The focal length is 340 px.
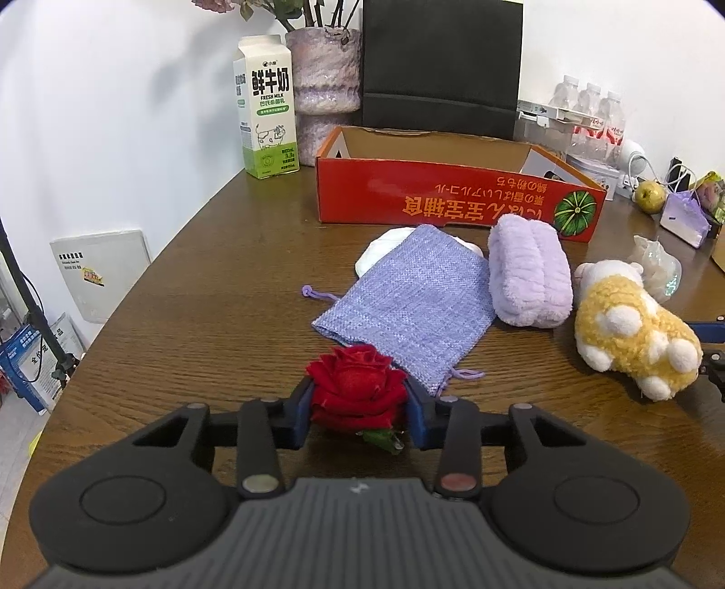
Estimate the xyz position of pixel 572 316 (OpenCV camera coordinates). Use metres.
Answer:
(0.166, 0.012, 0.228)

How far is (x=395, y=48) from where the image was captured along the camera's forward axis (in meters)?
0.41

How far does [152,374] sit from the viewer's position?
0.18 metres

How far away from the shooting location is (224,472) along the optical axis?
0.14 m

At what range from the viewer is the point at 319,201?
1.082 ft

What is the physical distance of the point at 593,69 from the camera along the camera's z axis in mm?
457

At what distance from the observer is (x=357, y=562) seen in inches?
1.57

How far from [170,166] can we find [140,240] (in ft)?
0.74

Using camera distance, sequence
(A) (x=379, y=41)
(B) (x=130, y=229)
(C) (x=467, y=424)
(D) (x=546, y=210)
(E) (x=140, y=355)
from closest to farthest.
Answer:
(C) (x=467, y=424), (E) (x=140, y=355), (D) (x=546, y=210), (A) (x=379, y=41), (B) (x=130, y=229)

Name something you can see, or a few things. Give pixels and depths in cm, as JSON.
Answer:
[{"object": "red rose", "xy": [356, 385], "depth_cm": 13.0}, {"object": "open red cardboard box", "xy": [453, 206], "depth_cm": 32.6}, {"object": "milk carton", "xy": [265, 108], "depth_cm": 42.5}, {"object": "purple pouch", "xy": [408, 303], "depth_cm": 22.6}, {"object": "black paper bag", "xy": [439, 63], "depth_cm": 42.1}, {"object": "lilac fluffy roll", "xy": [528, 276], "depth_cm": 19.8}]

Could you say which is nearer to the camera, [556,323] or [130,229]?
[556,323]

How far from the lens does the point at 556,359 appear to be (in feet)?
0.64

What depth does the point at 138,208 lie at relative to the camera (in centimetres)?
68.2

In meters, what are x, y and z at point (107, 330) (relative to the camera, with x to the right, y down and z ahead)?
(-0.201, 0.023, 0.213)

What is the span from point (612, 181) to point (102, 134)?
43.80 inches

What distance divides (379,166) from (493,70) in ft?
1.07

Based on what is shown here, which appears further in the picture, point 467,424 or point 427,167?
point 427,167

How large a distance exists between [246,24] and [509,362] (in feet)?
2.27
